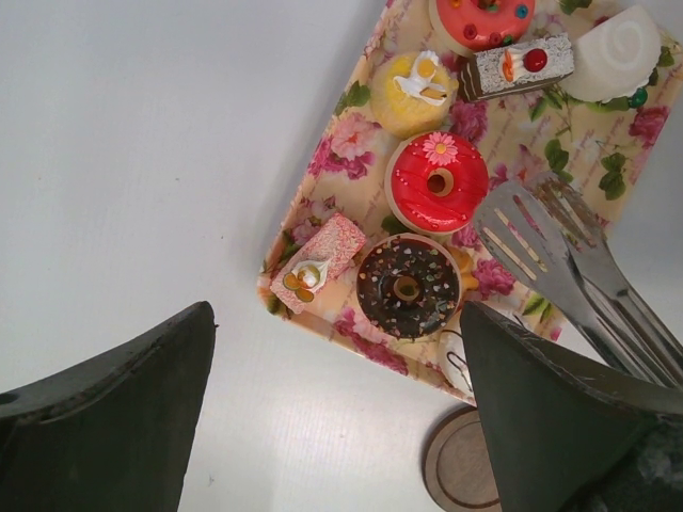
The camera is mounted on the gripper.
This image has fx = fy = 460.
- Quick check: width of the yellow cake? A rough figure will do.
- 6 centimetres
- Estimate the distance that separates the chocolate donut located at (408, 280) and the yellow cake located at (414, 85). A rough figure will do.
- 12 centimetres
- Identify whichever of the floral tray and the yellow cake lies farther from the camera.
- The floral tray
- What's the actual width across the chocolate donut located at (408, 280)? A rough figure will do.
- 7 centimetres
